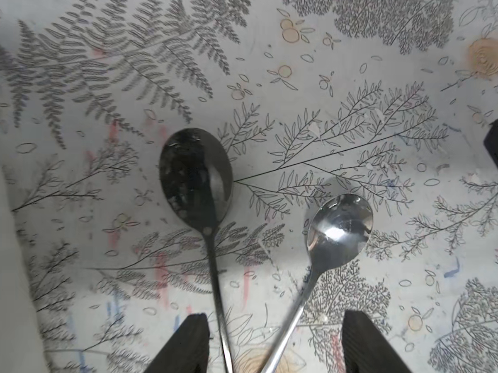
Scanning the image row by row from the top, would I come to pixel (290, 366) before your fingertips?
No
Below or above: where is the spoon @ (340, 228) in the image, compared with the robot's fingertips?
Above
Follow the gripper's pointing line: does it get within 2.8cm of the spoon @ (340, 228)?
No
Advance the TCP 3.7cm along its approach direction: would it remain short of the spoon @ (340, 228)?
Yes
